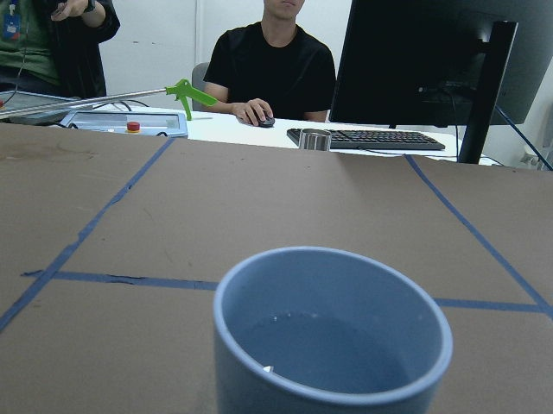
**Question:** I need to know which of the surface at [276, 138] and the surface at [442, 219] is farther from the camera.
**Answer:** Comparing the surface at [442, 219] and the surface at [276, 138], the more distant object is the surface at [276, 138].

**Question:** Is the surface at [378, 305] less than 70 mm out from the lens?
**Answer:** No.

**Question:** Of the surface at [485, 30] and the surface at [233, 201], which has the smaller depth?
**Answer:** Between the surface at [485, 30] and the surface at [233, 201], the one that comes first in depth is the surface at [233, 201].

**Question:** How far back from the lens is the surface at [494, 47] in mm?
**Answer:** The surface at [494, 47] sits 699 mm from the camera.

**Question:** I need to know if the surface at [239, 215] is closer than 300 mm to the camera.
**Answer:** No.

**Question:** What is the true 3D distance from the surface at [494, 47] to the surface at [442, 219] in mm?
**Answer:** Measured in 3D, the distance from the surface at [494, 47] to the surface at [442, 219] is 414 mm.

